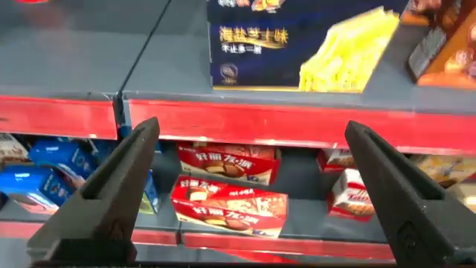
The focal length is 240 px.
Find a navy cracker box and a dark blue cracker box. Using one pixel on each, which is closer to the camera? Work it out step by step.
Navy cracker box: at (291, 45), depth ≈ 22.0 cm
Dark blue cracker box: at (33, 185), depth ≈ 49.2 cm
Depths: 22.0 < 49.2
Closer: navy cracker box
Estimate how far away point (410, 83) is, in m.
0.273
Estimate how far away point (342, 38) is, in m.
0.215
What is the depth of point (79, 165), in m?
0.582
